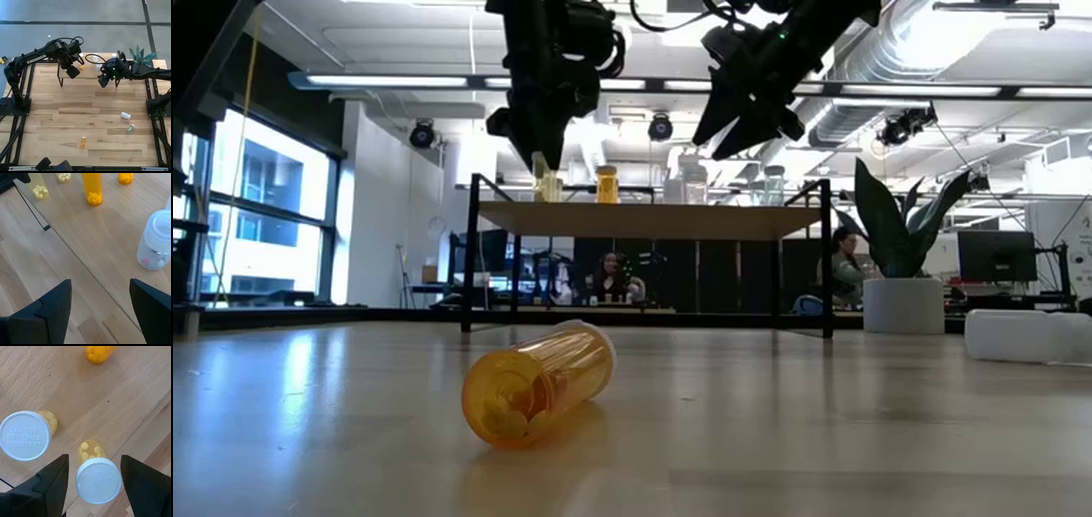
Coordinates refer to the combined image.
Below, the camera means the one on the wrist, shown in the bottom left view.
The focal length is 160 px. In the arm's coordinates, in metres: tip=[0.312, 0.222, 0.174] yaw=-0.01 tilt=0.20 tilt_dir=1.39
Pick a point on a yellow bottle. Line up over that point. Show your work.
Yellow bottle: pixel (94, 473)
Going straight down, the gripper lands at: (97, 462)
Gap right in the picture: about -0.005 m
Gap up in the picture: about 0.002 m
Picture right, in the arm's axes = (cos(yaw), sin(yaw)) = (cos(-0.01), sin(-0.01)) = (1.000, -0.010)
Picture up, in the arm's axes = (-sin(yaw), cos(yaw)) = (0.010, 1.000)
Move = gap right * picture right + gap up * picture up = -0.005 * (1.000, -0.010) + 0.002 * (0.010, 1.000) = (-0.005, 0.002) m
Target = tip + move = (0.312, 0.222) + (-0.005, 0.002) = (0.307, 0.224) m
Distance to move = sqrt((-0.005)^2 + 0.002^2) = 0.005 m
Lined up to begin with (within 0.02 m)? 0.005 < 0.02, so yes
